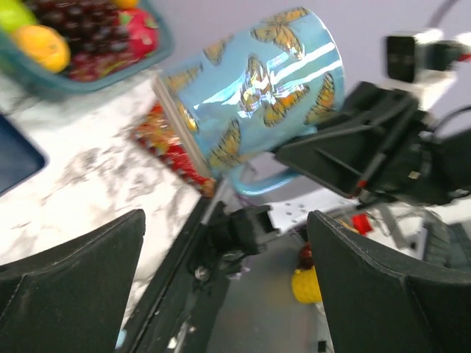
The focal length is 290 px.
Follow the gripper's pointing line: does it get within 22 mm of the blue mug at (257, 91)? No.
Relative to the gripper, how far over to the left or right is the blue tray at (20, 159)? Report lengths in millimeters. 281 mm to the left.
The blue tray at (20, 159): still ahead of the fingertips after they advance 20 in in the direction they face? No.
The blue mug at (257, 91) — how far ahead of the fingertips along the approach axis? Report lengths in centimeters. Approximately 7.2 cm.
